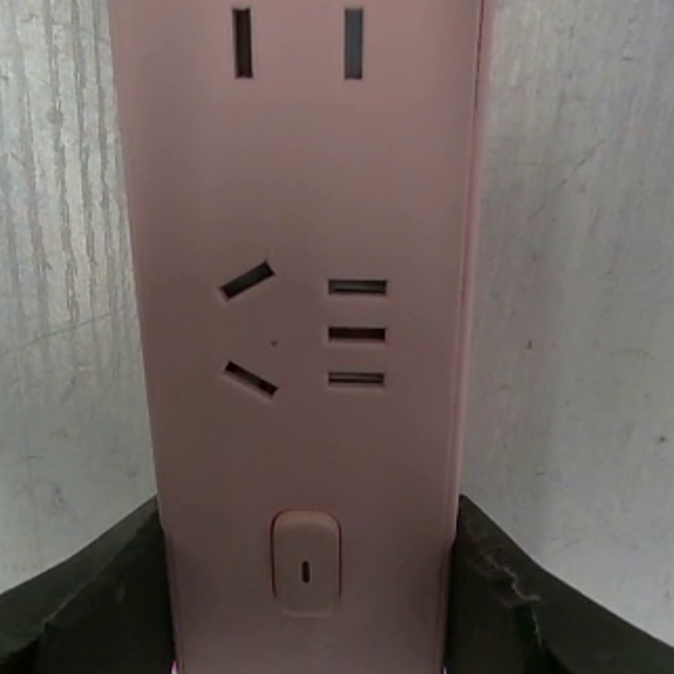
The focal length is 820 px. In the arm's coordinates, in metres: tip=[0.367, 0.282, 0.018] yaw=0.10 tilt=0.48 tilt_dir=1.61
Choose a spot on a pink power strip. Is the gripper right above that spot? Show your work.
Pink power strip: at (298, 38)
Spot straight below the gripper: (313, 507)
Error right in the picture: about 0.000 m
Error up in the picture: about 0.077 m
Picture right, in the arm's axes = (cos(yaw), sin(yaw)) = (cos(0.10), sin(0.10)) = (0.995, 0.100)
Picture up, in the arm's axes = (-sin(yaw), cos(yaw)) = (-0.100, 0.995)
Move = error right * picture right + error up * picture up = 0.000 * (0.995, 0.100) + 0.077 * (-0.100, 0.995) = (-0.008, 0.077) m
Target = tip + move = (0.367, 0.282) + (-0.008, 0.077) = (0.359, 0.359) m
Length of the move = sqrt((-0.008)^2 + 0.077^2) = 0.077 m
Lined up (within 0.02 m)? 0.077 >= 0.02, so no
